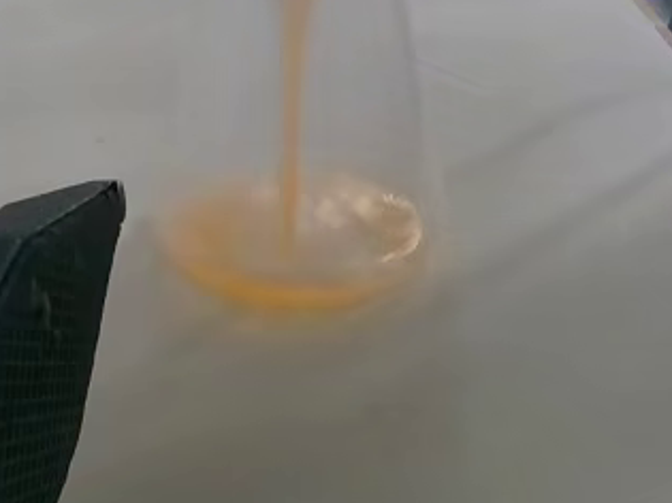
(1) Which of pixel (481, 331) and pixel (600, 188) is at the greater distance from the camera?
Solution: pixel (600, 188)
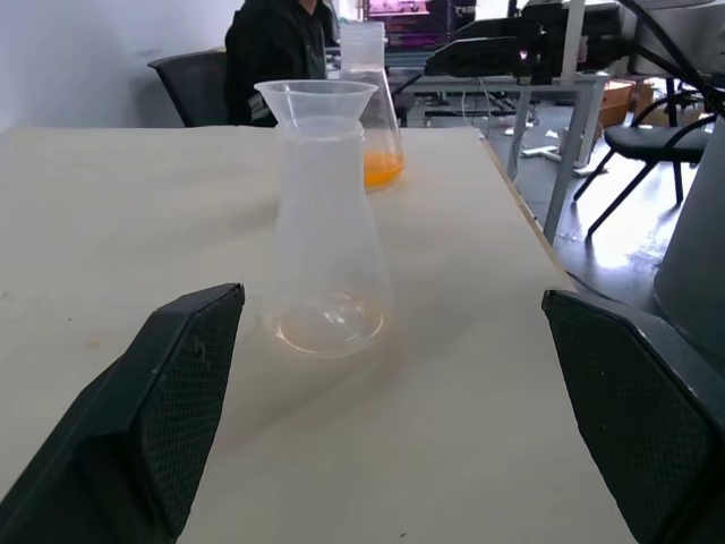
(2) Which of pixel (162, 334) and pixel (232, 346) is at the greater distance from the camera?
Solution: pixel (232, 346)
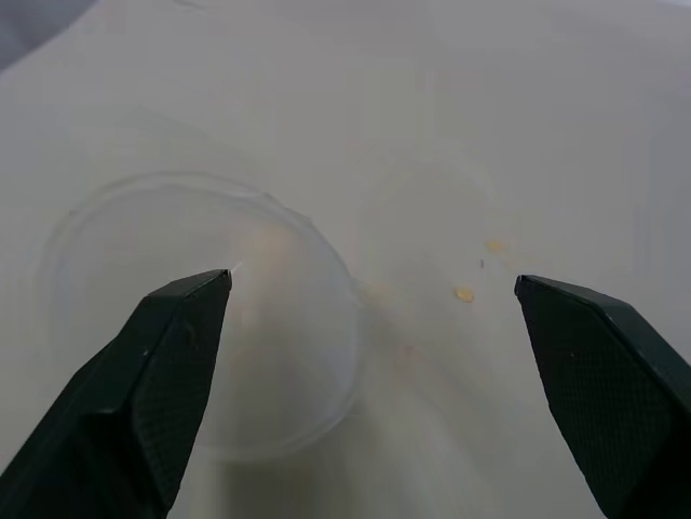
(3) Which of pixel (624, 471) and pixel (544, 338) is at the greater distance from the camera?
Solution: pixel (544, 338)
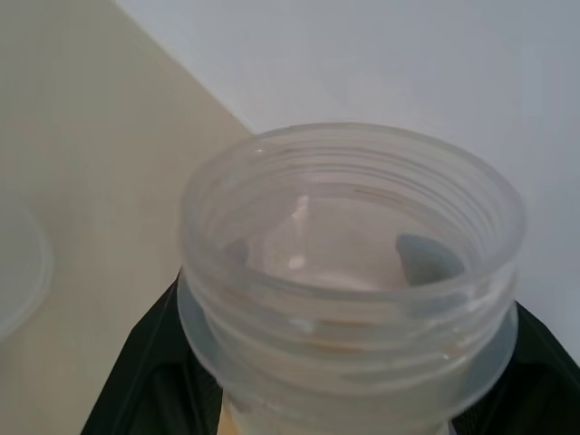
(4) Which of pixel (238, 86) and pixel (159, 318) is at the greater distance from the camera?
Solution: pixel (238, 86)
